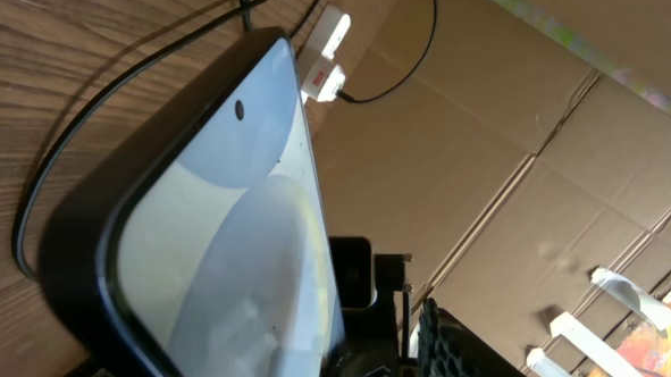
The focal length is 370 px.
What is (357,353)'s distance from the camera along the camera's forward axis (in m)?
0.16

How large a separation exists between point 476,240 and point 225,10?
30.23 inches

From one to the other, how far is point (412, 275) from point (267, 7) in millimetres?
734

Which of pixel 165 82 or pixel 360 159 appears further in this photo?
pixel 360 159

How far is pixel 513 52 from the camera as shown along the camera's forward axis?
0.79m

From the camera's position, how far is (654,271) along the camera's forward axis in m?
0.81

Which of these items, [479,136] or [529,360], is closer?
[479,136]

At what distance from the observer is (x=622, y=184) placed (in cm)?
79.3

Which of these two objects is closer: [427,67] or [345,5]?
[345,5]

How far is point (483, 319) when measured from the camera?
891mm

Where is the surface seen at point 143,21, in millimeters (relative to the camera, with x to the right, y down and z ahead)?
(-105, -92, 201)

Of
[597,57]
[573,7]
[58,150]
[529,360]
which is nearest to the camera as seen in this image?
[58,150]

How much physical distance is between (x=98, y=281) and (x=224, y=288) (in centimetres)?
2.5

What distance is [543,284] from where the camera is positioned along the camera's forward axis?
85.5cm

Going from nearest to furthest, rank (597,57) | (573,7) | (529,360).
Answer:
(573,7), (597,57), (529,360)

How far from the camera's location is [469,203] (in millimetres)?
852

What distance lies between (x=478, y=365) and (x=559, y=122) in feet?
2.91

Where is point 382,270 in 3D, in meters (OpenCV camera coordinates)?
(0.028, 0.049, 0.218)

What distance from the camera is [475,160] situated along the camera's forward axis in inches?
32.90

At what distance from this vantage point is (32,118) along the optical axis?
6.95 inches

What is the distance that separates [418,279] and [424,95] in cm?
43.7

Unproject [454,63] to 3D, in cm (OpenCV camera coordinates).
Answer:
(26.3, -27.7, 81.3)

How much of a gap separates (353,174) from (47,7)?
750 millimetres
